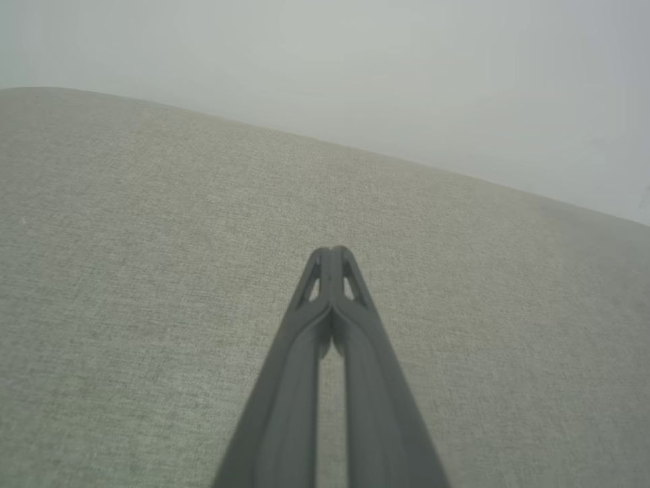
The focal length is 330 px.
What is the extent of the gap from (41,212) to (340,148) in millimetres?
312

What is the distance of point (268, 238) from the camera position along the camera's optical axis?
26.4 centimetres

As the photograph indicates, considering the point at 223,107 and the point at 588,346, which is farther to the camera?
the point at 223,107

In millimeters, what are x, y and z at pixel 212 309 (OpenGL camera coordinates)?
(-69, -40, -209)

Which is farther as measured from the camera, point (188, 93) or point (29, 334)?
point (188, 93)

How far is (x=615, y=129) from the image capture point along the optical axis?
1.932 ft

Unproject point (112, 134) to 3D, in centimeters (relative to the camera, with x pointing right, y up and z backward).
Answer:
(-21.3, 11.0, -33.6)

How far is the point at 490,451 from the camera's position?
18.7 centimetres

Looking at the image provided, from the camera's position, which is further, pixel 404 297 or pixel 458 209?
pixel 458 209

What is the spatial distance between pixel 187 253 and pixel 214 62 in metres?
0.47

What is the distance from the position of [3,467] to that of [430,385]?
20.9 centimetres

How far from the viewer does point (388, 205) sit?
0.34 m

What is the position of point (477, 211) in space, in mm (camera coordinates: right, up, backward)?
(177, 38, -376)

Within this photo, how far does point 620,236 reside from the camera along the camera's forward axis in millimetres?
425

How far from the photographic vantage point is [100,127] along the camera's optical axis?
34.3cm

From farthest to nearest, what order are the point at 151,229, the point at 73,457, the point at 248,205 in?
1. the point at 248,205
2. the point at 151,229
3. the point at 73,457

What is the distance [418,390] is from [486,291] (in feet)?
0.38

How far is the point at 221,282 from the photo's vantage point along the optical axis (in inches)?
8.83

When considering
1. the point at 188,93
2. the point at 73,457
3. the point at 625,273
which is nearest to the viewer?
the point at 73,457

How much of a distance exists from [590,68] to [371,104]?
383mm

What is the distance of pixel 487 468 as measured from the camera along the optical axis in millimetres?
181

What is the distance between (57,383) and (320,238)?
7.21 inches

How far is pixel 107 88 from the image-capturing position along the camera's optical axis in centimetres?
61.4
